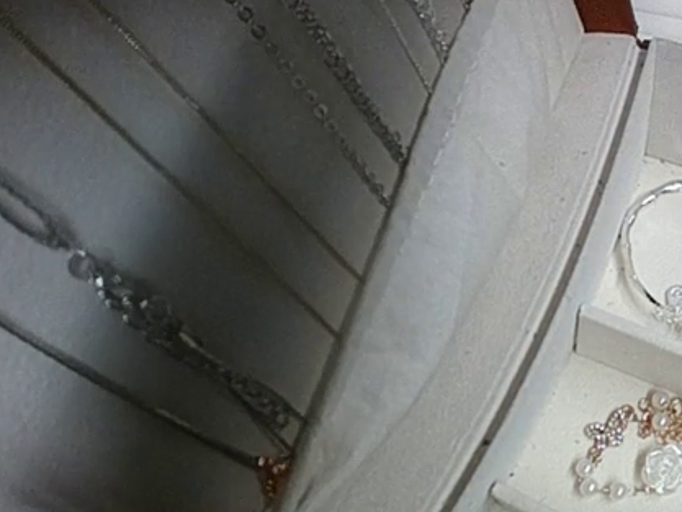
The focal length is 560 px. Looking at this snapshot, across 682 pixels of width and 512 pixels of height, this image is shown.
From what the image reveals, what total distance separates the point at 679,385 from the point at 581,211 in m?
0.063

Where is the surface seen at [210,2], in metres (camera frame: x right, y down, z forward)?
(-0.019, -0.040, 0.080)

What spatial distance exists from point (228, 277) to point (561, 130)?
10.8 centimetres

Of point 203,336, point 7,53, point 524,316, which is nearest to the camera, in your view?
point 7,53

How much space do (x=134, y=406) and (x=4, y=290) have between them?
28 millimetres

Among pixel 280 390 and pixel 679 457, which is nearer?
pixel 280 390

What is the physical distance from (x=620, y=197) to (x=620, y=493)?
0.299ft

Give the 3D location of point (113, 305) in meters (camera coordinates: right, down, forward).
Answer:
(-0.033, 0.007, 0.076)

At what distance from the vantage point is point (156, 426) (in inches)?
3.31

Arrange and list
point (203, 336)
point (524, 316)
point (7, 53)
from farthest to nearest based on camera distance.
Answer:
point (524, 316)
point (203, 336)
point (7, 53)

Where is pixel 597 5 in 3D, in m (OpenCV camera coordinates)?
(0.081, -0.076, 0.150)

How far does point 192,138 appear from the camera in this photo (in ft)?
0.271

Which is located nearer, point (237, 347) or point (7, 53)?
point (7, 53)

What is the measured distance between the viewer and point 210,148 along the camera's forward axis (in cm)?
8.6

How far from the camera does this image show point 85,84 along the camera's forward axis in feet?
0.223

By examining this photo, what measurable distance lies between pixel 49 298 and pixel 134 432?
2.7cm

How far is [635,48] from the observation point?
15.4cm

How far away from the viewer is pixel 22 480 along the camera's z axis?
69mm

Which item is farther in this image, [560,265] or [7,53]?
[560,265]

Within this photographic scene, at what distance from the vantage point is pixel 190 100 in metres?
0.081

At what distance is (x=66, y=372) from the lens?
0.072 meters

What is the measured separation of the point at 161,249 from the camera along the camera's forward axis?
0.081 metres

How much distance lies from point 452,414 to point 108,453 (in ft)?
0.254
